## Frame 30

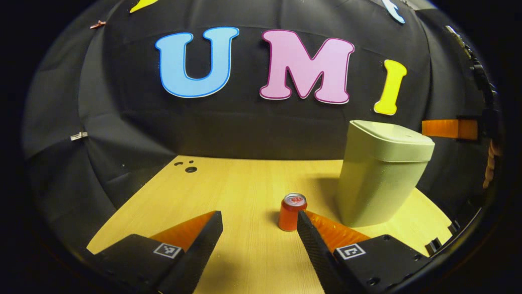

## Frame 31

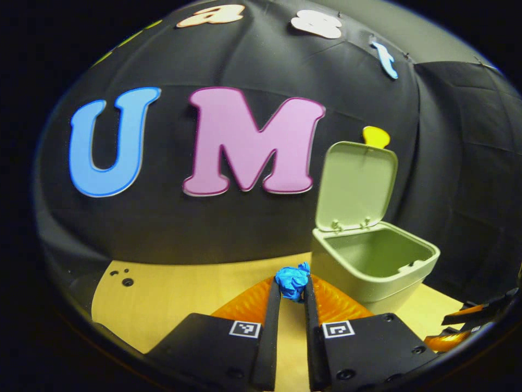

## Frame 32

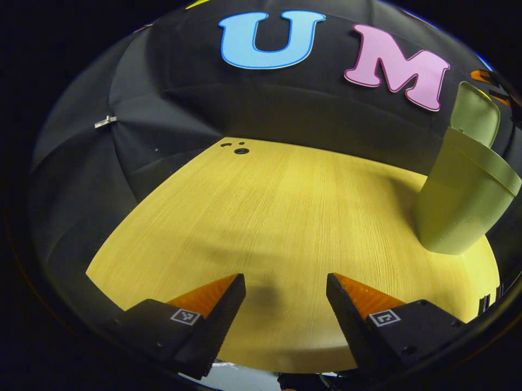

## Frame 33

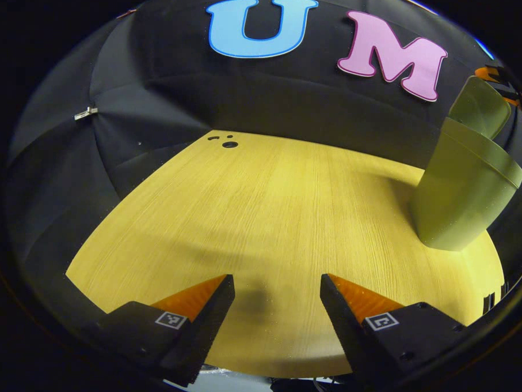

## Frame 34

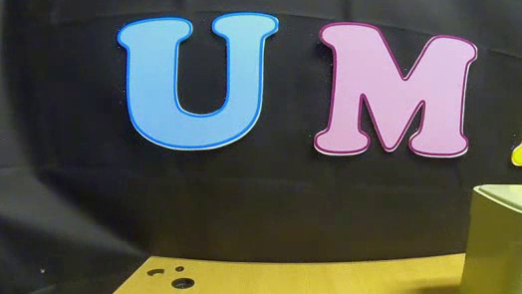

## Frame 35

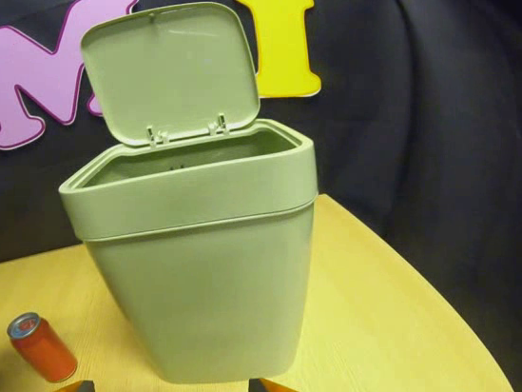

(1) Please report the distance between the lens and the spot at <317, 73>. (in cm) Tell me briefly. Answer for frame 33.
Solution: Roughly 41.7 centimetres from the viewpoint.
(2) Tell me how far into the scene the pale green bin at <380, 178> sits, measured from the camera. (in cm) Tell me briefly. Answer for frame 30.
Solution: Its depth is about 25.4 centimetres.
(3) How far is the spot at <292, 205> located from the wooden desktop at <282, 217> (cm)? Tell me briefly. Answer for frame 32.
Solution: Around 4.9 centimetres, point to point.
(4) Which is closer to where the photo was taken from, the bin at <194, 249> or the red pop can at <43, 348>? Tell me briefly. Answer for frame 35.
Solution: The bin sits closer.
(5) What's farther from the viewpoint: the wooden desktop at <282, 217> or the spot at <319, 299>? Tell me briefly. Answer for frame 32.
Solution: The wooden desktop at <282, 217>, by depth.
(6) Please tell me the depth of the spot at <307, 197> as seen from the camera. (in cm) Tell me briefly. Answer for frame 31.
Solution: 51.5 centimetres or so.
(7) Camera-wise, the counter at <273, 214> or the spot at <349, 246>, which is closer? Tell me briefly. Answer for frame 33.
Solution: It looks like the spot at <349, 246> is nearer.
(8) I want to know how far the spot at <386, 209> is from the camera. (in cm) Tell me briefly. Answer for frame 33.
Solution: Its depth is about 37.6 centimetres.
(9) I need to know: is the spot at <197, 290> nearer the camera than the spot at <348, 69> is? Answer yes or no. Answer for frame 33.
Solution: yes
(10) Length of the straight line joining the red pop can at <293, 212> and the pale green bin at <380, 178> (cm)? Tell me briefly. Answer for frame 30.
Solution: Close to 20.8 centimetres.
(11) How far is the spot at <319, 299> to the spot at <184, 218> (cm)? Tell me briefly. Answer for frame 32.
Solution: ~30.7 centimetres
